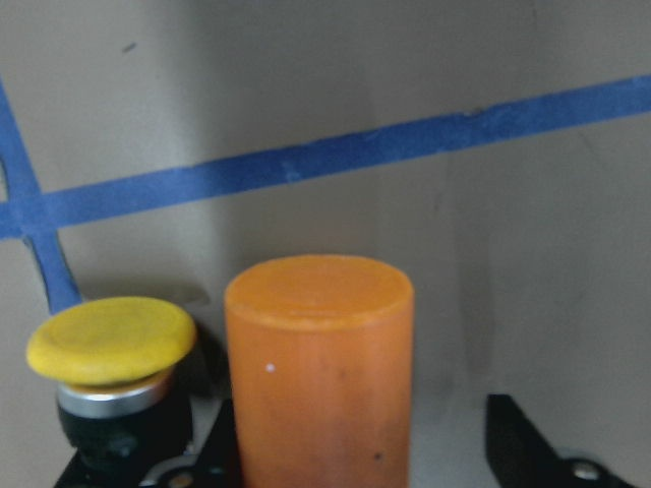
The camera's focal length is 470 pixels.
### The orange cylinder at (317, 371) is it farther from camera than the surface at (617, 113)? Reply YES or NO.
NO

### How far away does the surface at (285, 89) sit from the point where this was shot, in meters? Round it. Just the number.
0.12

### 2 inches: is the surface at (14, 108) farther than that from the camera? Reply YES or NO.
YES

